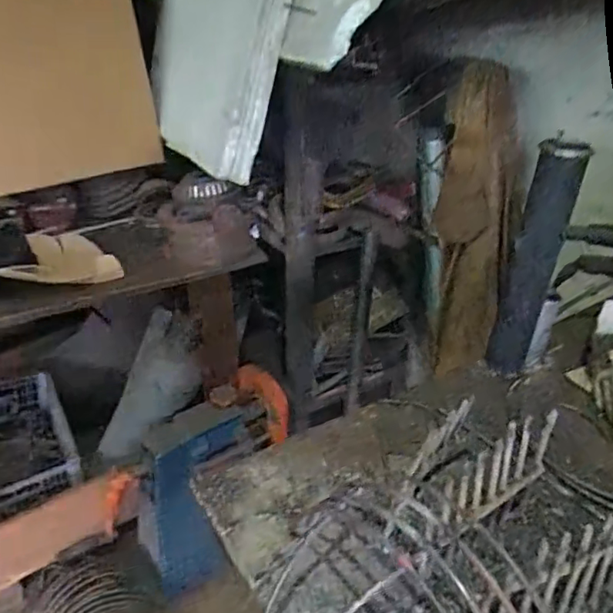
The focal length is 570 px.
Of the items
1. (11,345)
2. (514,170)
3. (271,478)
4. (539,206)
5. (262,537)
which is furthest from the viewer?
(11,345)

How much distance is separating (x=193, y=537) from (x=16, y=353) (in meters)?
0.914

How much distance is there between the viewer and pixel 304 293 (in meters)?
1.598

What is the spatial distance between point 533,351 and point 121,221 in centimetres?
117.1

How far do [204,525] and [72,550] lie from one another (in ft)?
1.036

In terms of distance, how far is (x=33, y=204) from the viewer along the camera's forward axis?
1457 mm

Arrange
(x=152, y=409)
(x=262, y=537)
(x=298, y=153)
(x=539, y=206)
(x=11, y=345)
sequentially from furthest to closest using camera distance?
(x=11, y=345)
(x=152, y=409)
(x=298, y=153)
(x=539, y=206)
(x=262, y=537)

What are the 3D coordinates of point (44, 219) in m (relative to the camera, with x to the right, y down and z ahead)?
(-0.670, -0.223, 1.455)

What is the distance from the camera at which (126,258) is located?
131.4 cm

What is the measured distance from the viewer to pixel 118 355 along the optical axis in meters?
1.930

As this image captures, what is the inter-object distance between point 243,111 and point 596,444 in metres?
0.872

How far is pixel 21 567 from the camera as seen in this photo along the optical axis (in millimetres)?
1293

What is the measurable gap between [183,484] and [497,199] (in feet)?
3.222

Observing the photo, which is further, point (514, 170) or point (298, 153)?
point (298, 153)

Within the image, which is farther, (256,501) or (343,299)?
(343,299)

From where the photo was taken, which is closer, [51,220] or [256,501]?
[256,501]

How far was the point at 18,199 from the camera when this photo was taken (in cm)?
147.8

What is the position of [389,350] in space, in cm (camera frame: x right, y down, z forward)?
(22.8, 12.2, 157.1)

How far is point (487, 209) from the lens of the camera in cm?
113.4

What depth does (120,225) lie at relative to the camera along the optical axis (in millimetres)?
1553

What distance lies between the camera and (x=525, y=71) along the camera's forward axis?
3.536 feet

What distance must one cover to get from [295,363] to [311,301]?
0.645 feet

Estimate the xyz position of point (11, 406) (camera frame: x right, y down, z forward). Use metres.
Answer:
(-0.865, 0.295, 1.670)
